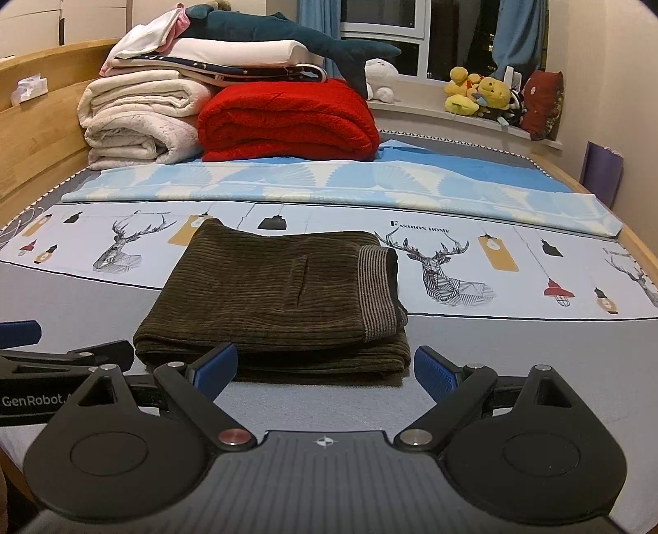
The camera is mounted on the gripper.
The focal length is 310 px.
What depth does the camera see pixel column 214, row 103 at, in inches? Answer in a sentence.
From where the picture was taken, pixel column 214, row 103 is about 32.7 inches away.
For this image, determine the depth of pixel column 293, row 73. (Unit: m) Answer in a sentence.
From the viewpoint of this photo, pixel column 293, row 73 is 0.860 meters away.
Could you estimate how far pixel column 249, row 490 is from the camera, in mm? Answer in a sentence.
Pixel column 249, row 490 appears at a camera distance of 42 millimeters.
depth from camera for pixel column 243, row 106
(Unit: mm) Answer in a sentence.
Pixel column 243, row 106 is at a depth of 818 millimeters.
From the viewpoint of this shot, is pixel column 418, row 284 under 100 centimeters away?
Yes
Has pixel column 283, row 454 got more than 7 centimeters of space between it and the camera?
No
